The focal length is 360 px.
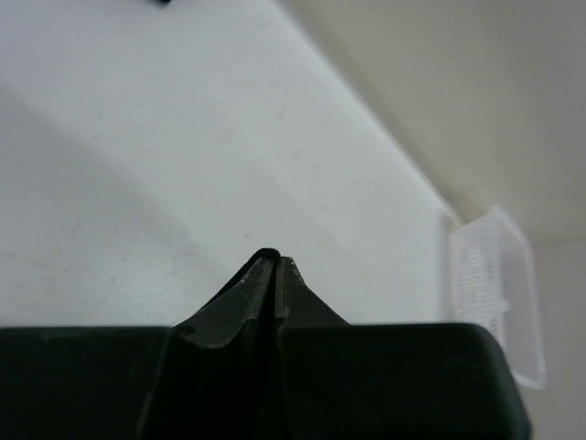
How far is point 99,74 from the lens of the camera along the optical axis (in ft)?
1.089

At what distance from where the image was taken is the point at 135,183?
13.22 inches

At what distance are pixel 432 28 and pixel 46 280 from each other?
593 mm

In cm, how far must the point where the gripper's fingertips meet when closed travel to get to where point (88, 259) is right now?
21.8

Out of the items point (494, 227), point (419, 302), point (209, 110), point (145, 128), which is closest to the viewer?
point (145, 128)

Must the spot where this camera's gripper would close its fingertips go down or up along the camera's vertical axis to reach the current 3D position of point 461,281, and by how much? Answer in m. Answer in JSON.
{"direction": "down", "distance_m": 0.104}

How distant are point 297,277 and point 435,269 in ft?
2.257

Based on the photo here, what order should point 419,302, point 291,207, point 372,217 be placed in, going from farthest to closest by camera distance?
1. point 419,302
2. point 372,217
3. point 291,207

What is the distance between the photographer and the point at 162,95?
37.3 cm

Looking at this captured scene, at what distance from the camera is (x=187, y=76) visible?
399 mm

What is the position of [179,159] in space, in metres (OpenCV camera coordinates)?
(-0.111, -0.069, 0.374)

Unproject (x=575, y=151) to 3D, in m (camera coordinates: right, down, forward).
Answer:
(0.531, -0.135, 0.648)

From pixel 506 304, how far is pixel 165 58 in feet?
2.952

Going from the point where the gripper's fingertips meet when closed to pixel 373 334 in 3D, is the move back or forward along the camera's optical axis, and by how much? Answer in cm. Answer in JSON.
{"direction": "back", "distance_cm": 11.7}

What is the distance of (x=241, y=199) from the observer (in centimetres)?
41.9

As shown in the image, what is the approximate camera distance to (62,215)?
0.290 meters

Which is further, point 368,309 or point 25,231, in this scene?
point 368,309

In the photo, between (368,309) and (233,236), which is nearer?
(233,236)

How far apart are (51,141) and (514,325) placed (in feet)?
3.146

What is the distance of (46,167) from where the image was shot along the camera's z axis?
0.944 feet

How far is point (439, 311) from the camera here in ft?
2.329

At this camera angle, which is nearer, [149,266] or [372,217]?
[149,266]

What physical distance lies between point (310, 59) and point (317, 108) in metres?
0.086

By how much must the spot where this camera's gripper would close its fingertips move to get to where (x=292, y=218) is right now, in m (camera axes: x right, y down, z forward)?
(0.013, -0.025, 0.322)

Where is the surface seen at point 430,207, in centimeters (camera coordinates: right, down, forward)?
(31.4, -3.8, 77.1)

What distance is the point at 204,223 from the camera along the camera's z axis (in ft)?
1.244

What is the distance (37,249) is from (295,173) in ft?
1.028
